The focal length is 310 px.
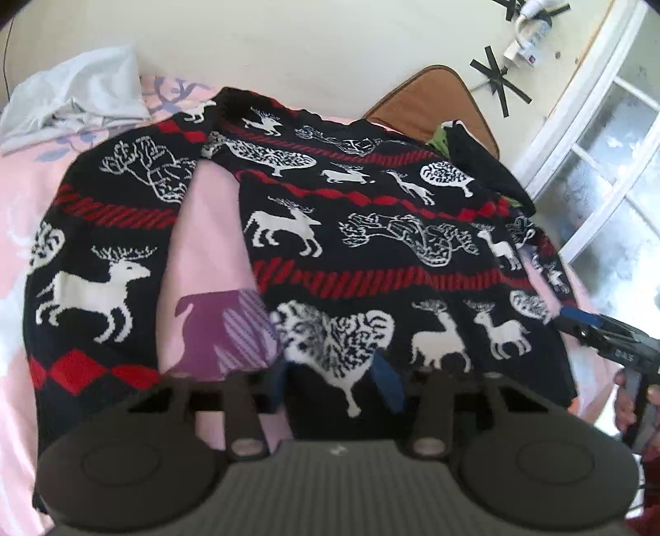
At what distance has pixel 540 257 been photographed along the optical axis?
42.3cm

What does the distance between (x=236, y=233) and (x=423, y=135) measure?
21.07 inches

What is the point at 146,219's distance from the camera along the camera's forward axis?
179 mm

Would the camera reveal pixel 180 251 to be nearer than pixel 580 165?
Yes

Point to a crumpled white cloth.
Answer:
(78, 99)

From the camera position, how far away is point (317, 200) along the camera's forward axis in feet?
0.874

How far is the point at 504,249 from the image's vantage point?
342 mm

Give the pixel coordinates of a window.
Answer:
[611,165]

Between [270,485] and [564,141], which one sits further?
[564,141]

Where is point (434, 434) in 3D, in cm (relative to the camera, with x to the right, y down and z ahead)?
(2.2, 3.5, 6.2)

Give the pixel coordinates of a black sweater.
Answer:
(371, 248)

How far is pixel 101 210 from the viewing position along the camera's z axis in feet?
0.531

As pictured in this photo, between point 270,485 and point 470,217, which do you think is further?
point 470,217

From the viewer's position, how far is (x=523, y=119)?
0.616 m

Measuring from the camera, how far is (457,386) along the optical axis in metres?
0.083

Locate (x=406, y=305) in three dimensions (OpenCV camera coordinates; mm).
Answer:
(49, 16, 214)

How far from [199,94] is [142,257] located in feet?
1.257

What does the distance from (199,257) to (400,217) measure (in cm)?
19.3

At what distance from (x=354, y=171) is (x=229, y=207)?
0.567 feet

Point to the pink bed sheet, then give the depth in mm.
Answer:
[206, 248], 193 mm

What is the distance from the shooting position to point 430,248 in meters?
0.289
